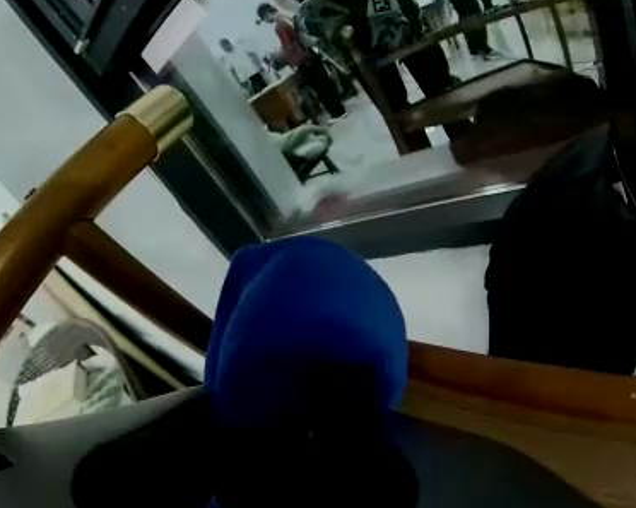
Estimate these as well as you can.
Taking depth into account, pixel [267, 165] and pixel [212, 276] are 0.41 meters apart.
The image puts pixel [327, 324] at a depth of 0.08 meters.
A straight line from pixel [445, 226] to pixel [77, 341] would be 0.92 meters long.
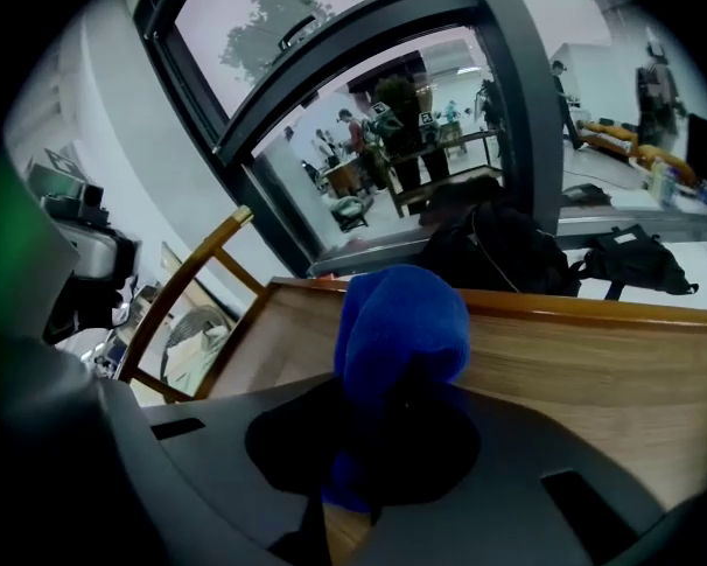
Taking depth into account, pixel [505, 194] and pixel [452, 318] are 0.61 meters apart.
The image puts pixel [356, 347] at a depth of 0.08 meters.
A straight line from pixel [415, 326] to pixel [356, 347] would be 0.03 meters long.
